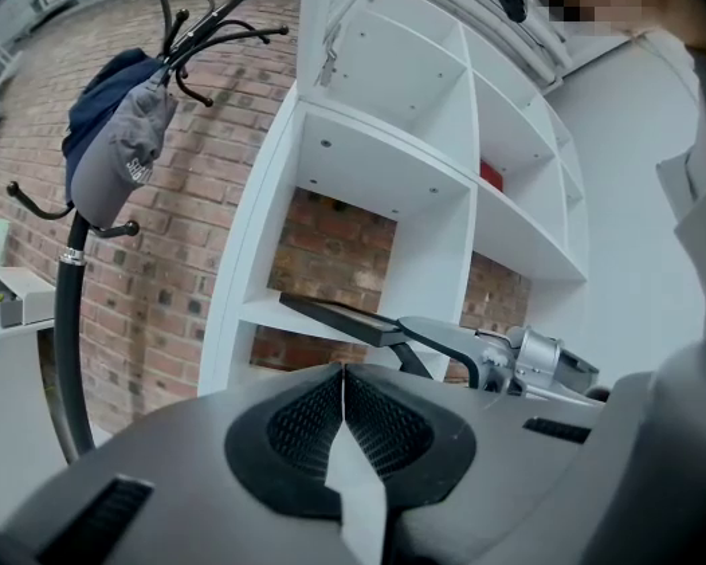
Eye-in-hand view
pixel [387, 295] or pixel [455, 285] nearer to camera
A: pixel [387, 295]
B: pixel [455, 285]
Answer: B
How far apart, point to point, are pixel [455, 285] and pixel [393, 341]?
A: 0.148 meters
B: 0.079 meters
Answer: A
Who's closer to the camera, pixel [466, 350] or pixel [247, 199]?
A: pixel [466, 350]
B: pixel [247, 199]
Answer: A
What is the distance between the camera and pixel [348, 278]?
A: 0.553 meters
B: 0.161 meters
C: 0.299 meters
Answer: A
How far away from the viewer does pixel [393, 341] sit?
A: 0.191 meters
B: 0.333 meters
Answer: A
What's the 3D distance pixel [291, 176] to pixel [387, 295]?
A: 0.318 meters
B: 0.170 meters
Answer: A
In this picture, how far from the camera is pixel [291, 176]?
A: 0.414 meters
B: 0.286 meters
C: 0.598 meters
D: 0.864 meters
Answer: B
